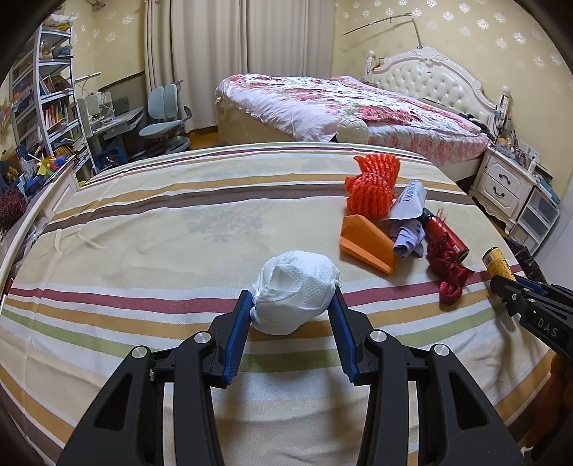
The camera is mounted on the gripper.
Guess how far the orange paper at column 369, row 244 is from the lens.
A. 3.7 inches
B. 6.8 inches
B. 6.8 inches
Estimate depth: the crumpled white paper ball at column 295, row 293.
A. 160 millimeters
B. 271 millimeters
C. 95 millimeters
C. 95 millimeters
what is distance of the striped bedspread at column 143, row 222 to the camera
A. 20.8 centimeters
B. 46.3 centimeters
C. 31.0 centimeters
A. 20.8 centimeters
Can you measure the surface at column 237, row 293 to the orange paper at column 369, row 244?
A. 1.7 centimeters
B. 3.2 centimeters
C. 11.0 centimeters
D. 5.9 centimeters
C. 11.0 centimeters
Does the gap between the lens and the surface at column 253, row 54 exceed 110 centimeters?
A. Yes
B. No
A. Yes
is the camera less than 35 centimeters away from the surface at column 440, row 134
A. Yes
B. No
B. No
